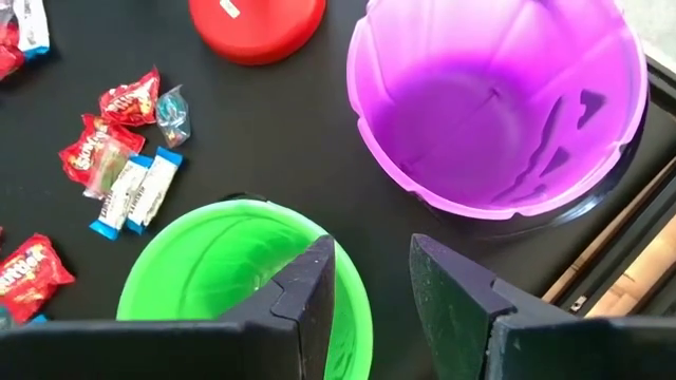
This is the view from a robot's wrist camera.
Prompt: Give the lateral move that would center the gripper on the purple basket located at (496,117). Answer in millimetres.
Response: 134 mm to the right

Prompt: From the wrist camera view, how far is the green basket located at (212,265) from the fingertips in millimetres?
Response: 230 mm

Prompt: Vertical misalignment, gripper frame, to the purple basket located at (496,117): how much and which way in millimetres?
Response: 7 mm up

Prompt: Along the approach axis, how far is the purple basket located at (496,117) ahead of the jaws in millimetres?
Response: 235 mm

